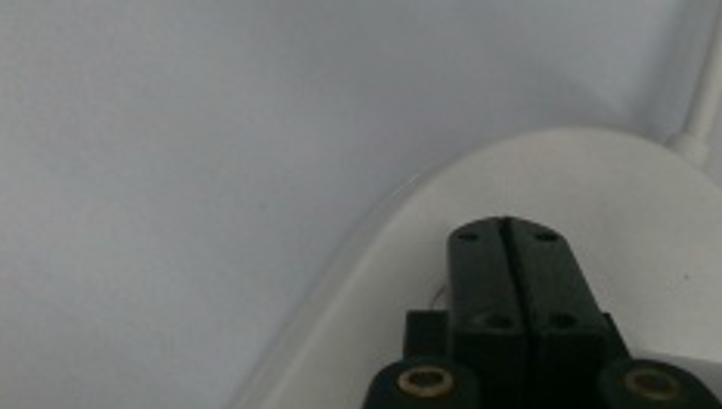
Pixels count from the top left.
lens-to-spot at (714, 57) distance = 6.2 in.
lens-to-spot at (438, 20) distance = 5.8 in.
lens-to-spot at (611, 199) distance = 4.7 in.
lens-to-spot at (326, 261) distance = 5.4 in.
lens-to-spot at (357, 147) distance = 5.5 in.
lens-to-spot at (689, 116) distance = 6.0 in.
